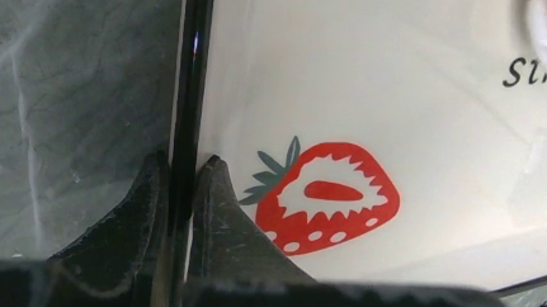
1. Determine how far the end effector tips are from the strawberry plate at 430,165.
0.092 m
